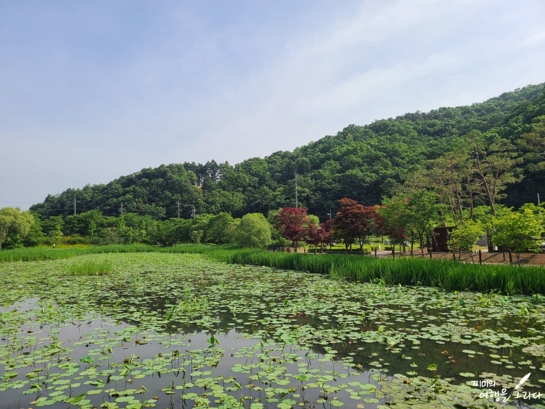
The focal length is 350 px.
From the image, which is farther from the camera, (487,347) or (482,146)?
(482,146)

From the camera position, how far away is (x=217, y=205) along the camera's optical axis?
62.4 meters

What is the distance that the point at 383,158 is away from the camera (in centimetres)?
5300

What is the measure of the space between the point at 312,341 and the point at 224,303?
3311 millimetres

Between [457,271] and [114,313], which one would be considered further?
[457,271]

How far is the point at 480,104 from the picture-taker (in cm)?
6638

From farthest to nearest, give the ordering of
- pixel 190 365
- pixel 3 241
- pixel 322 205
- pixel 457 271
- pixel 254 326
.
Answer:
pixel 322 205 → pixel 3 241 → pixel 457 271 → pixel 254 326 → pixel 190 365

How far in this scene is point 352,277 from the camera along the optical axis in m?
12.1

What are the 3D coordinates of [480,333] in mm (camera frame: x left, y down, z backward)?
(-3217, 1994, -5375)

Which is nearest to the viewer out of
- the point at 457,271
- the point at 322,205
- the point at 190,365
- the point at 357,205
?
the point at 190,365

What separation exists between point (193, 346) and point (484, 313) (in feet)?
17.7

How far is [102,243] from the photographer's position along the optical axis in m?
45.6

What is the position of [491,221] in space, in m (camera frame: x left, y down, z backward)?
(-9.14, 0.71, -14.52)

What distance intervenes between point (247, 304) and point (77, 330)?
338 centimetres

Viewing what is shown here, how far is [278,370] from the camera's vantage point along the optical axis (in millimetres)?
4059

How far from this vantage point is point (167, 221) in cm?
5241

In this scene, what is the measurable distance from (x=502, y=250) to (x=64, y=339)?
20.1 metres

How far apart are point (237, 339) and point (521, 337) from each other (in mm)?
4247

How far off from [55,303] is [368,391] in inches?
304

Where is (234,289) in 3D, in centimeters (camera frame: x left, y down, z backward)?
(109, 245, -1001)

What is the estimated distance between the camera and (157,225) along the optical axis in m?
50.5

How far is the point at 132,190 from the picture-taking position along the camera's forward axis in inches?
2741

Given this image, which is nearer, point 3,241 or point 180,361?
point 180,361
